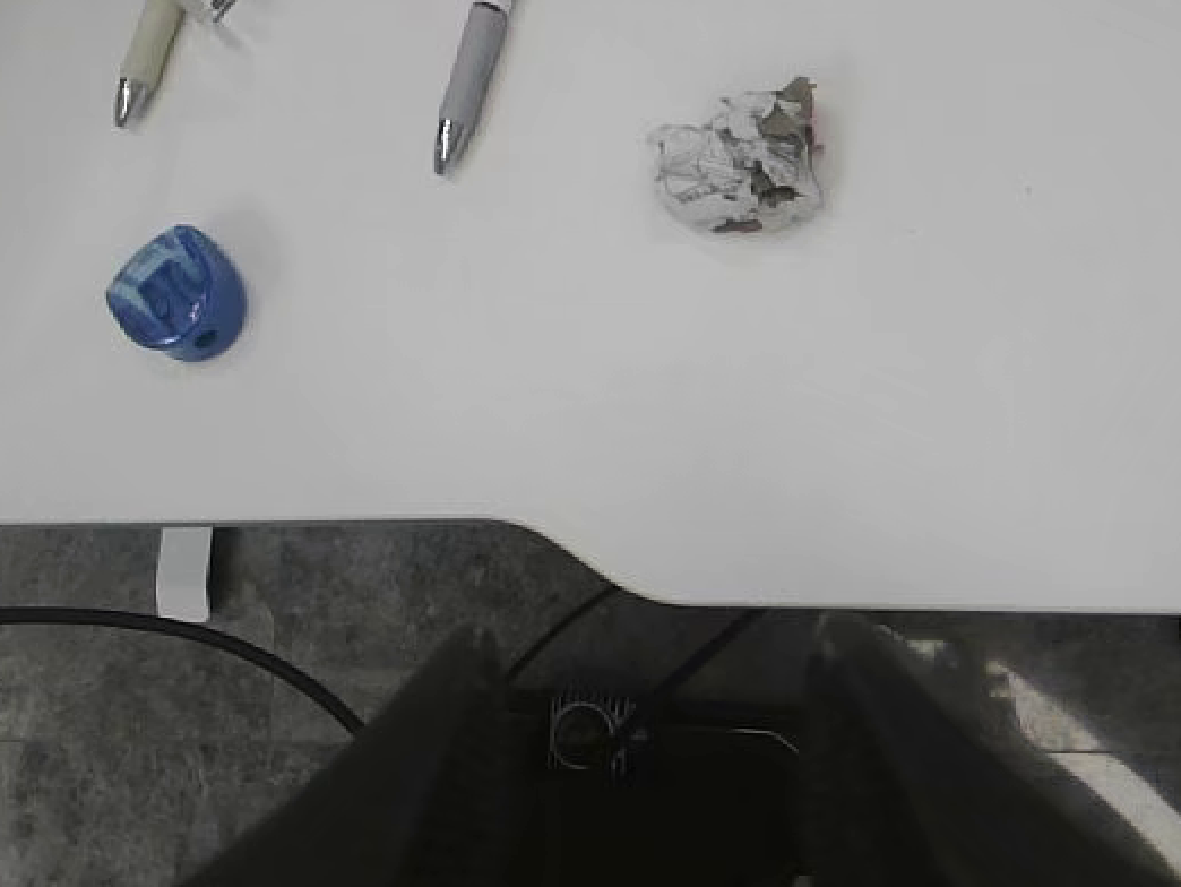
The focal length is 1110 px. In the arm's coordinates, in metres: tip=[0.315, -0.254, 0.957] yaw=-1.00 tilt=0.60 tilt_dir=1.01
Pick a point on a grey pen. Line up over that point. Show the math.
Grey pen: pixel (164, 14)
Spot straight below the gripper: (824, 583)
Gap right in the image: about -0.226 m
Gap up in the image: about 0.195 m
Image right, in the arm's axes = (cos(yaw), sin(yaw)) = (cos(-1.00), sin(-1.00)) = (0.540, -0.841)
Image up, in the arm's axes = (-sin(yaw), cos(yaw)) = (0.841, 0.540)
Move = gap right * image right + gap up * image up = -0.226 * (0.540, -0.841) + 0.195 * (0.841, 0.540) = (0.042, 0.295) m
New position = tip + move = (0.315, -0.254) + (0.042, 0.295) = (0.357, 0.041) m
Distance to move = sqrt(0.042^2 + 0.295^2) = 0.298 m
Lined up already (within 0.02 m)? 0.298 >= 0.02, so no
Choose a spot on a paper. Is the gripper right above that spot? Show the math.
Paper: pixel (736, 173)
Spot straight below the gripper: (824, 583)
Gap right in the image: about -0.019 m
Gap up in the image: about 0.111 m
Image right, in the arm's axes = (cos(yaw), sin(yaw)) = (cos(-1.00), sin(-1.00)) = (0.540, -0.841)
Image up, in the arm's axes = (-sin(yaw), cos(yaw)) = (0.841, 0.540)
Move = gap right * image right + gap up * image up = -0.019 * (0.540, -0.841) + 0.111 * (0.841, 0.540) = (0.083, 0.076) m
New position = tip + move = (0.315, -0.254) + (0.083, 0.076) = (0.398, -0.178) m
Distance to move = sqrt(0.083^2 + 0.076^2) = 0.113 m
Lined up (within 0.02 m)? 0.113 >= 0.02, so no
